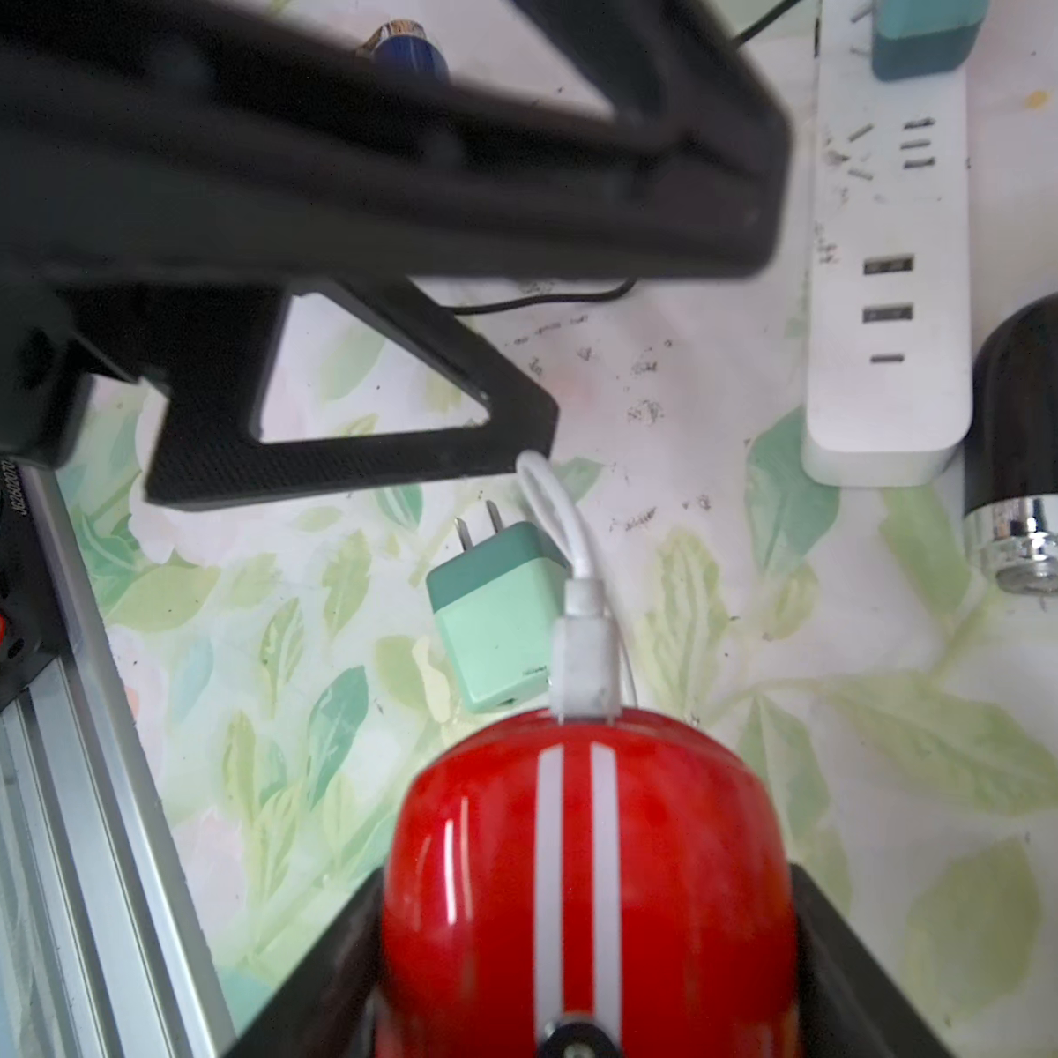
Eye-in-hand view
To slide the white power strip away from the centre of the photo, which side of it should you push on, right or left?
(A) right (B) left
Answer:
B
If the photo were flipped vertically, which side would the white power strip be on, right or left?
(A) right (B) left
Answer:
A
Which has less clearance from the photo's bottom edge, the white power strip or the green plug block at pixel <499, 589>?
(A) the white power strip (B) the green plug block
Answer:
B
